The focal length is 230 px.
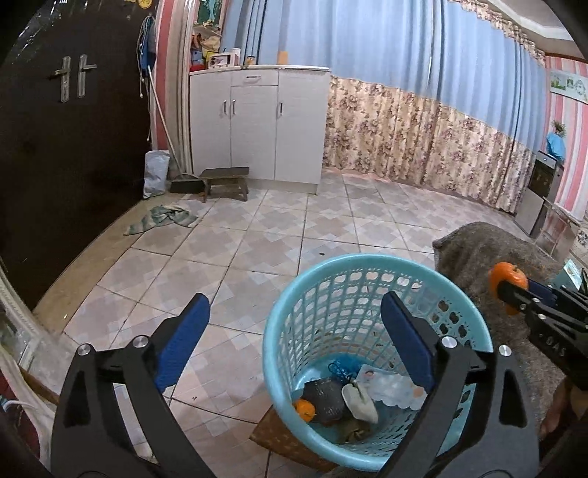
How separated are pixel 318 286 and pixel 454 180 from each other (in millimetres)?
2569

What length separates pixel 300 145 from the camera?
148.6cm

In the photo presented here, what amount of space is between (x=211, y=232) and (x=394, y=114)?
187.0 cm

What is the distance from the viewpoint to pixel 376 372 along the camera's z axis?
0.309 m

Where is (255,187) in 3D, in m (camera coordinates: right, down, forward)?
(-0.285, -0.357, 1.676)

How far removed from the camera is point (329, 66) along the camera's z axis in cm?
159.1

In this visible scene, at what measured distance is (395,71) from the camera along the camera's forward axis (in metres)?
1.522

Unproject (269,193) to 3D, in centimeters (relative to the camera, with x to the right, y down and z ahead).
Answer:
(-17.4, -30.2, 163.2)

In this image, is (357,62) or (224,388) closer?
(224,388)

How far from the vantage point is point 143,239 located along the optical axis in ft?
3.488

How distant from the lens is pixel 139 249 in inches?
39.37

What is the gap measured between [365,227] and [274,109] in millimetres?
966

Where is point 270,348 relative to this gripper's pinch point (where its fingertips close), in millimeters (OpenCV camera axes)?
(-19, 57, 37)

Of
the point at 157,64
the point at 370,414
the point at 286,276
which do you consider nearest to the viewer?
the point at 370,414

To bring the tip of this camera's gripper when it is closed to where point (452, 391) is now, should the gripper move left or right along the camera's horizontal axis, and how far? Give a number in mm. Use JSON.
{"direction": "right", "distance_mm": 46}

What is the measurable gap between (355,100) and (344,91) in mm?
132

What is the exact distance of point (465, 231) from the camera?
419mm

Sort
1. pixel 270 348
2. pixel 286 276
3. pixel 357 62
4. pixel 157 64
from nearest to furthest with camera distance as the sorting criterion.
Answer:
pixel 270 348
pixel 286 276
pixel 157 64
pixel 357 62

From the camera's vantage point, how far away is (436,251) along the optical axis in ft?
1.636

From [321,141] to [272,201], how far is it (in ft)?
1.740

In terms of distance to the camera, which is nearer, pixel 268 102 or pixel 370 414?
pixel 370 414

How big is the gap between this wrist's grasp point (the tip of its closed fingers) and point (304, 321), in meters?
0.160

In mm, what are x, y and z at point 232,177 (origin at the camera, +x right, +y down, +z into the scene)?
(-414, -385, 1466)

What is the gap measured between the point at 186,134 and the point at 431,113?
2178 millimetres

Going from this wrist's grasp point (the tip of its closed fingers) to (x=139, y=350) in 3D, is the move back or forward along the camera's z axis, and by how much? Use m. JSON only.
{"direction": "back", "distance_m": 0.071}

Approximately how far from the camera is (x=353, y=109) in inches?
71.43

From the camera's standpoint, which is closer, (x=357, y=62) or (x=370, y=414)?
(x=370, y=414)
